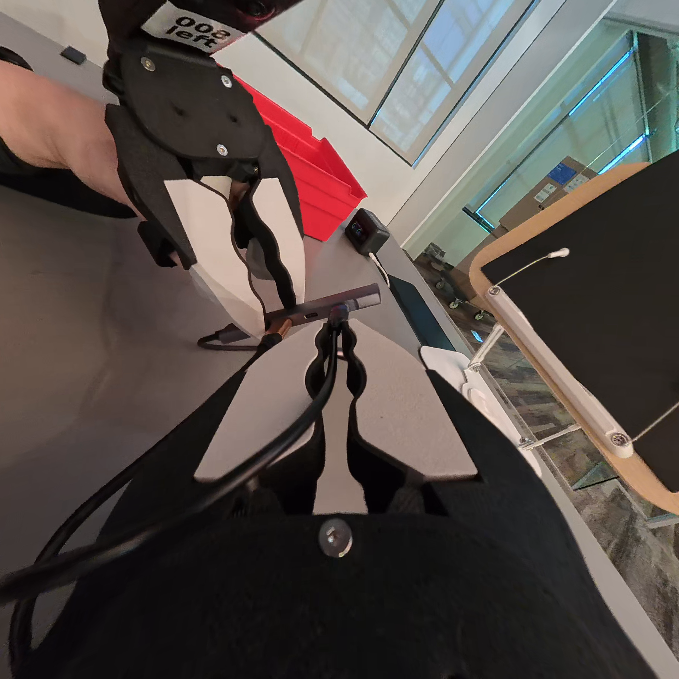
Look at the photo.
| front-most of the spot at (341,497), the spot at (465,286) | the spot at (341,497) |
| front-most of the spot at (291,34), the spot at (353,141) | the spot at (291,34) |
| front-most of the spot at (508,112), the spot at (64,294) | the spot at (64,294) |
| estimated 3D distance, the spot at (291,34) to the spot at (353,141) | 0.9 metres |
| straight-line distance the spot at (355,594) to the spot at (465,286) | 3.5 metres |
